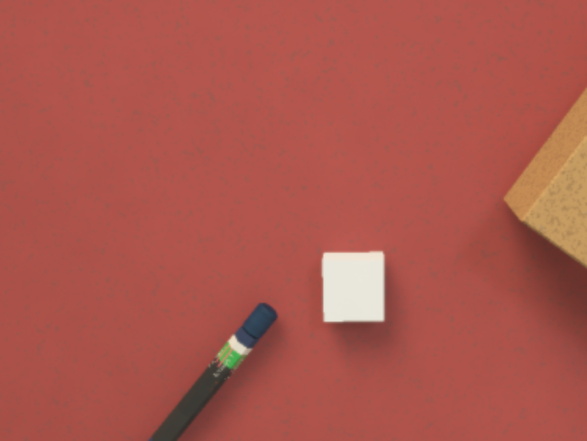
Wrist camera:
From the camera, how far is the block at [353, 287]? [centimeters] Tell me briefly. Looks like 33cm.
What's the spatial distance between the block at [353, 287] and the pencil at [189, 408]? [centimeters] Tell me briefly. 8cm or so.
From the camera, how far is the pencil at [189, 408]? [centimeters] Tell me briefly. Depth: 35cm.
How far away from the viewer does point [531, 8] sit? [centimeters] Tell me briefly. Approximately 32cm.
